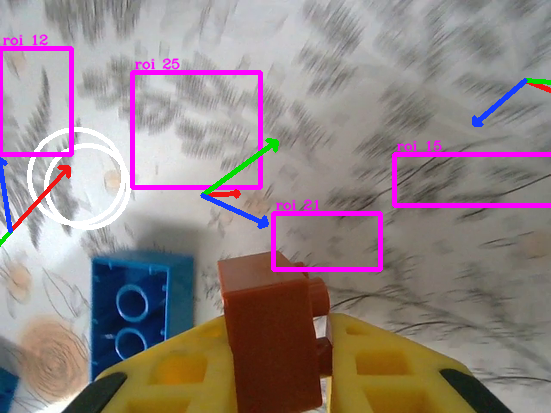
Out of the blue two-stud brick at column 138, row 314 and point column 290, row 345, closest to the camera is point column 290, row 345.
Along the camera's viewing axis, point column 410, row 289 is 121 millimetres out.
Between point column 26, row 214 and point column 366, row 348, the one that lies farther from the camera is point column 26, row 214.
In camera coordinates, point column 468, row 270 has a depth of 117 millimetres.
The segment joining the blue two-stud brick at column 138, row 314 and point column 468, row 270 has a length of 119 millimetres.
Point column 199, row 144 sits 134 millimetres from the camera.
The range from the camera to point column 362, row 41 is 119 millimetres.
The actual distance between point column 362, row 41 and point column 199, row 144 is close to 72 millimetres.
